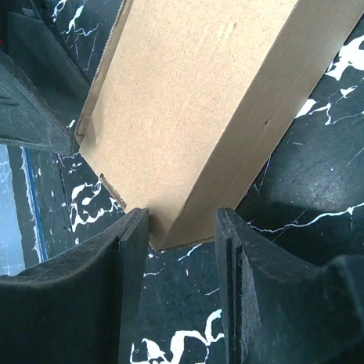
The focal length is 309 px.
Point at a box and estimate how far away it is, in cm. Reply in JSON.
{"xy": [205, 98], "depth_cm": 12.8}
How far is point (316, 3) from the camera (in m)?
0.111
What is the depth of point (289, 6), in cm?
10.6
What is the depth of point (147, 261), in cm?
22.9
